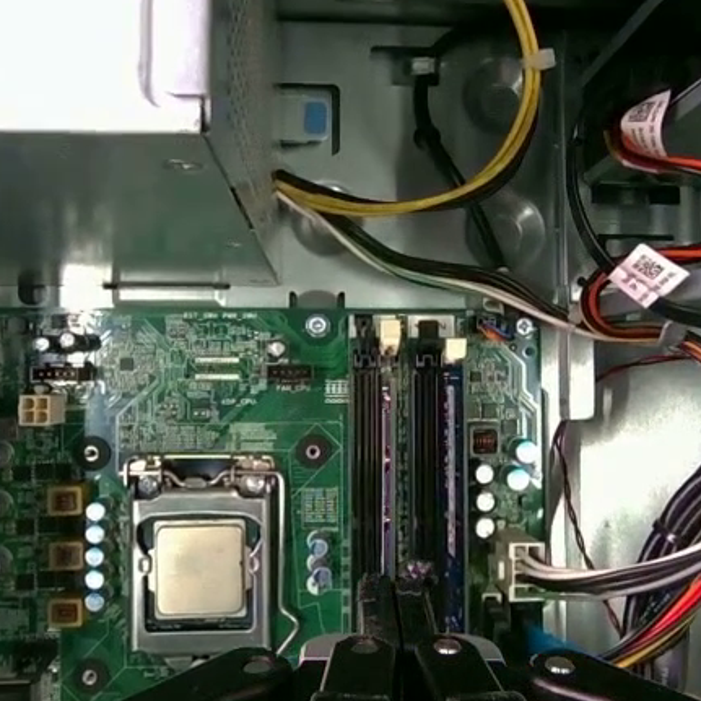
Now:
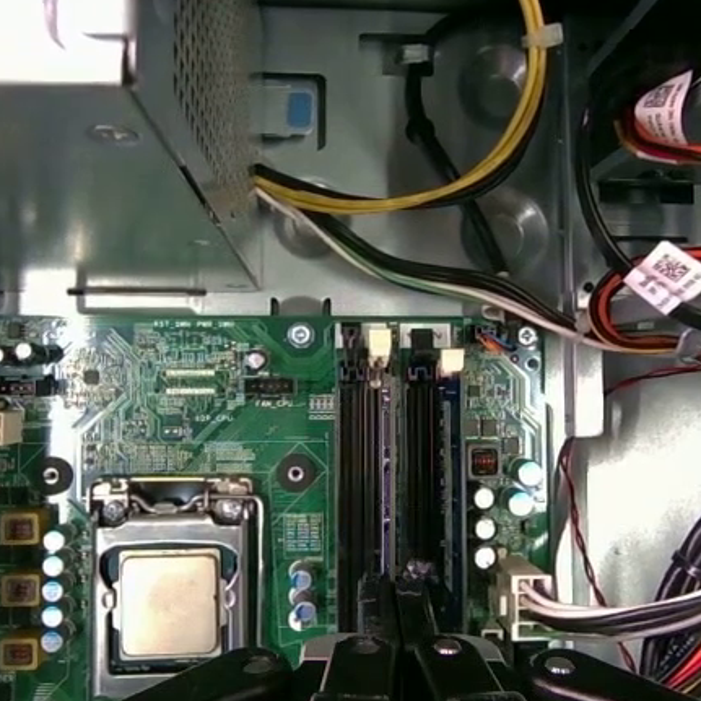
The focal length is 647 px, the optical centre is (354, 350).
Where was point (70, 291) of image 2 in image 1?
[106, 286]
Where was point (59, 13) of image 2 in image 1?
[153, 79]
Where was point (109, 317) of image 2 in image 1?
[142, 309]
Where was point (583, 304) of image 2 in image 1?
[575, 298]
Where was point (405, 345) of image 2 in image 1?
[413, 335]
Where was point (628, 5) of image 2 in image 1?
[620, 20]
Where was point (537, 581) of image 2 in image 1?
[532, 548]
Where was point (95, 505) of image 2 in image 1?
[131, 479]
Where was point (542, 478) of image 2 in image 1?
[537, 457]
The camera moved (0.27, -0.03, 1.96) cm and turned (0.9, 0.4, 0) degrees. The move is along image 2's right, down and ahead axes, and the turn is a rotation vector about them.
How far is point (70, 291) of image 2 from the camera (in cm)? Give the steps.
In image 1: (106, 286)
Lens distortion: small
Without the rotation = (106, 286) rotated by (-0.9, -0.4, 0) degrees = (101, 296)
Parallax in x = 101 - 70 = 31 px
Pixels from centre = 101 - 354 = -253 px
Depth = (focal length * move right - pixels from centre * move ahead) / parallax = (647 * 0.27 - (-253) * 1.96) / 31 = (174.69 - (-495.88)) / 31 = 670.57 / 31 = 21.6 cm
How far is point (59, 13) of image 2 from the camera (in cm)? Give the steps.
In image 1: (153, 79)
Lens distortion: small
Without the rotation = (153, 79) rotated by (-0.9, -0.4, 0) degrees = (149, 90)
Parallax in x = 149 - 59 = 90 px
Pixels from centre = 149 - 354 = -205 px
Depth = (focal length * move right - pixels from centre * move ahead) / parallax = (647 * 0.27 - (-205) * 1.96) / 90 = (174.69 - (-401.8)) / 90 = 576.49 / 90 = 6.4 cm
